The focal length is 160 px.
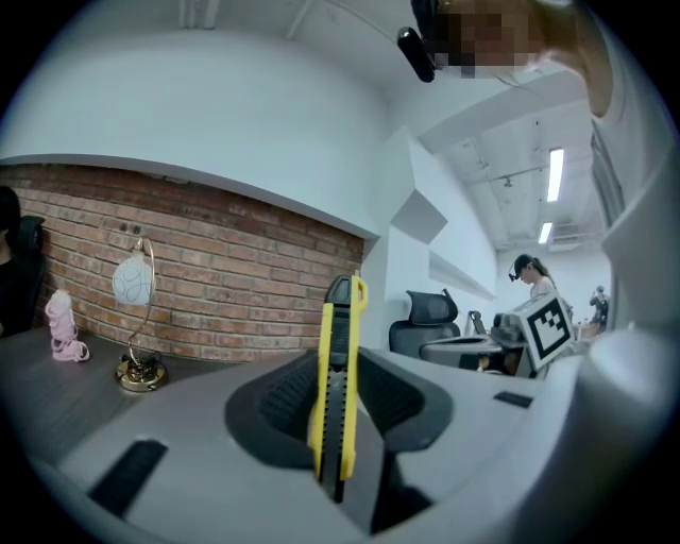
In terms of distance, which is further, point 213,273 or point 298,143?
point 298,143

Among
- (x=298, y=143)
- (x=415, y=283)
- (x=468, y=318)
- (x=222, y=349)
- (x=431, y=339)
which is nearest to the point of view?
(x=222, y=349)

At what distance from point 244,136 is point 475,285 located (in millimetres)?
3093

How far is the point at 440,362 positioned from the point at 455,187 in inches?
105.07

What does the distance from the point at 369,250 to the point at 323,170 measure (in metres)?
0.475

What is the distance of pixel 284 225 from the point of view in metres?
0.683

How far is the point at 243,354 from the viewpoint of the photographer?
551 millimetres

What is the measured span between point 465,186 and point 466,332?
2.548 meters

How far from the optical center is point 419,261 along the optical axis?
35.88 inches

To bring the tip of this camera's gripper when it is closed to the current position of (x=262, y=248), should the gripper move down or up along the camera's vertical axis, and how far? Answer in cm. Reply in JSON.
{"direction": "up", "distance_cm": 15.4}

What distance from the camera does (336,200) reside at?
0.681 m

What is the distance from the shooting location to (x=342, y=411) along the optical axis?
0.094 meters

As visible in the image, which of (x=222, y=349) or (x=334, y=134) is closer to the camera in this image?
(x=222, y=349)

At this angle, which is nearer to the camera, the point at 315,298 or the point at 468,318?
the point at 315,298

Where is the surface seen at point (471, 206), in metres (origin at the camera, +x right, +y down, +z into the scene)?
(2.341, -1.153, 2.218)

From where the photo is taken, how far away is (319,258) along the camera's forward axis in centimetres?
77.0

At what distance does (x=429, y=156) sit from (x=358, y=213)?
28.16 inches

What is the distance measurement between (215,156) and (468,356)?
81.9cm

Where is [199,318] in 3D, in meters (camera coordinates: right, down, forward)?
(-0.516, 0.172, 0.475)

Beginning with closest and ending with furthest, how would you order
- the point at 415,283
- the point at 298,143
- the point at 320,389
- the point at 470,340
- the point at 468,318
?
1. the point at 320,389
2. the point at 470,340
3. the point at 298,143
4. the point at 415,283
5. the point at 468,318

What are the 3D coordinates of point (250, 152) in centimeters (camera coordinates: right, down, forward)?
(-33.3, -45.6, 48.0)

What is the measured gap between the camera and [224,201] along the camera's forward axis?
54.5 centimetres

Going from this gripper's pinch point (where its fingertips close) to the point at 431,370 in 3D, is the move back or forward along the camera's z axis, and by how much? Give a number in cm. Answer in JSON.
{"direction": "back", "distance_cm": 4.1}

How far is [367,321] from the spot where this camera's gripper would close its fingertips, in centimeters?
72.2

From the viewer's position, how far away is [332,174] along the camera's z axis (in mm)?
677

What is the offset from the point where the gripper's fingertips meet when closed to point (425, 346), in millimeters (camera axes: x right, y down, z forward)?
(107, 45, 74)

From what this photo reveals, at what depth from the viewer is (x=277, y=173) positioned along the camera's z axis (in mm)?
540
